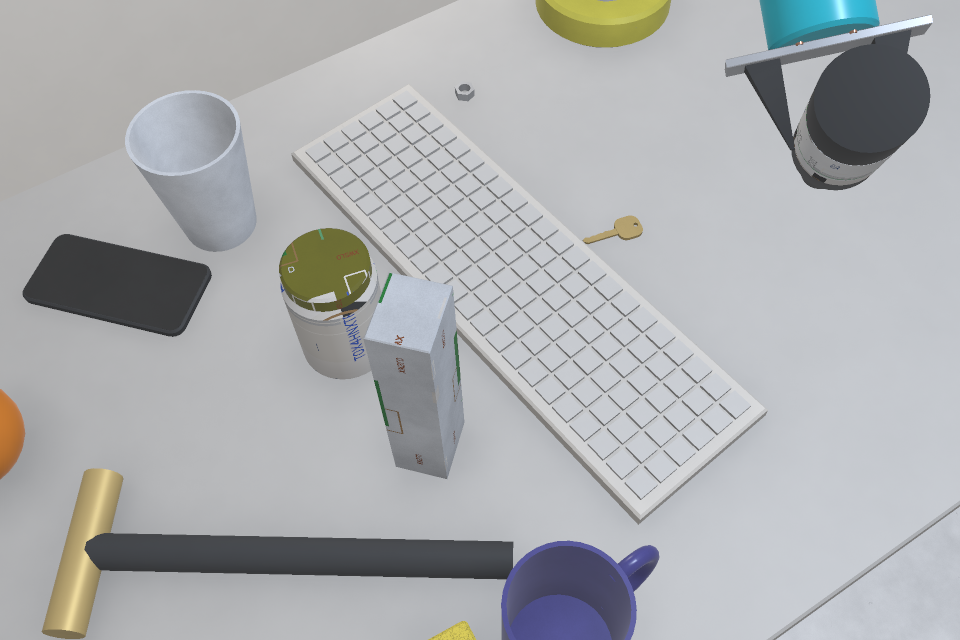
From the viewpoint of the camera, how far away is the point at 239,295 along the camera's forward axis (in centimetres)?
76.4

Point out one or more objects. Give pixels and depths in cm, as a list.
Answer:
- box [417,372]: 54.4 cm
- key [620,229]: 78.6 cm

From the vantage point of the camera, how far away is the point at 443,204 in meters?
0.790

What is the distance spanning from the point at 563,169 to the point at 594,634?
397 mm

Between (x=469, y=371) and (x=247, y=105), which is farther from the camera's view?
(x=247, y=105)

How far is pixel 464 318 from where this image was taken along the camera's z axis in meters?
0.731

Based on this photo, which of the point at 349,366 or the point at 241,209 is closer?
the point at 349,366

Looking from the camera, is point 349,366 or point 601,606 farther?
point 349,366

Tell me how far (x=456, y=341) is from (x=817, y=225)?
0.366 m

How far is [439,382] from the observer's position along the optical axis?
22.31 inches

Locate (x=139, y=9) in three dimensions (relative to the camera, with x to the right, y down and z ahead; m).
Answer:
(-0.413, -0.376, 1.143)

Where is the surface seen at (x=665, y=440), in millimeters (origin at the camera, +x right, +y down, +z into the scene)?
(132, 86, 671)

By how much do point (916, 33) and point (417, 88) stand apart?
0.432 m

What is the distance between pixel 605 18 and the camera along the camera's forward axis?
34.39 inches

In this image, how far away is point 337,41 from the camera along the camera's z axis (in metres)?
1.351

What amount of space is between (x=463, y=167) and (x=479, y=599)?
36.6 centimetres

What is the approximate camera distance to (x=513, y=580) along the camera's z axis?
53.7cm

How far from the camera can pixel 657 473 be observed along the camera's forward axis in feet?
2.158
